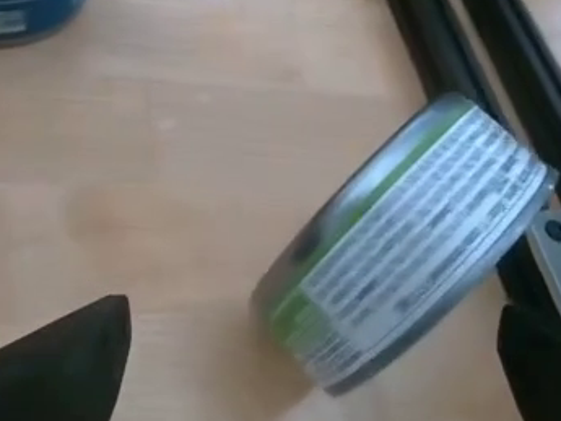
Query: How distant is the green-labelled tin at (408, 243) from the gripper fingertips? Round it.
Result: Something like 2 centimetres.
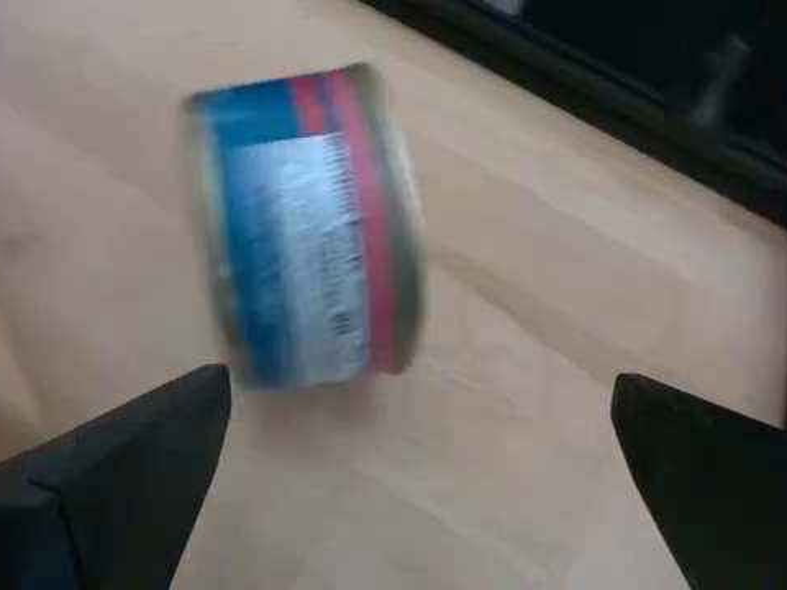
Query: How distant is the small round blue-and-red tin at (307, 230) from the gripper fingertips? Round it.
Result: Something like 4 centimetres.
